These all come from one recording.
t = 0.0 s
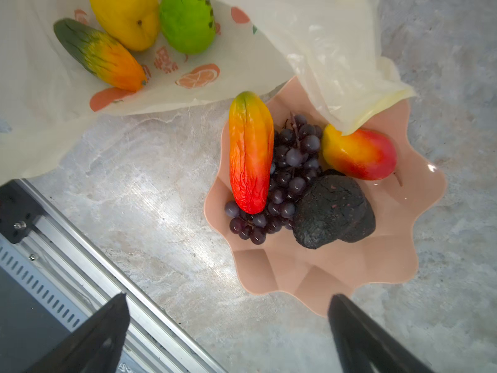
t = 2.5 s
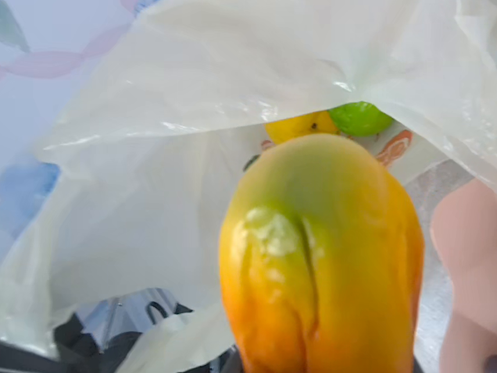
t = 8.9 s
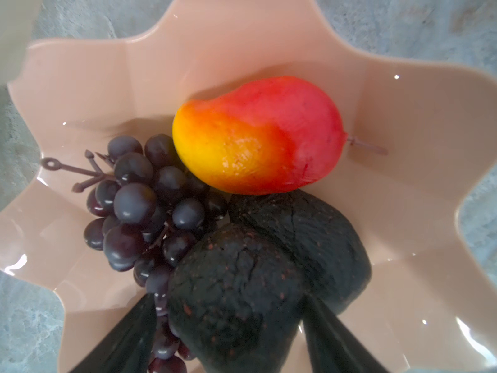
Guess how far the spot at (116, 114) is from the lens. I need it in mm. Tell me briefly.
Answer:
Roughly 110 mm.
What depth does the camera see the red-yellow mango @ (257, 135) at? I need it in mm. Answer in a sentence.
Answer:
That's 83 mm.
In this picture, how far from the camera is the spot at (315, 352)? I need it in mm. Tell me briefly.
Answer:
Estimated at 82 mm.
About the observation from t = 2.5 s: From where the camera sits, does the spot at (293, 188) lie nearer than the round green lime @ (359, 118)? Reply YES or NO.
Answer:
YES
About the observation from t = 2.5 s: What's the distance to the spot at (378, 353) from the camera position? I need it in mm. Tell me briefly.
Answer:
About 70 mm.
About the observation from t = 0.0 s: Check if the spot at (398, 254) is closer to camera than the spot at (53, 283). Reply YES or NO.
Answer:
YES
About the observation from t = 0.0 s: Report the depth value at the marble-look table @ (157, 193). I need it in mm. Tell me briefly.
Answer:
Depth: 300 mm.
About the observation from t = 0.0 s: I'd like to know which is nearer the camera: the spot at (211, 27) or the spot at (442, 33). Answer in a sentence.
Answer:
The spot at (211, 27) is closer to the camera.
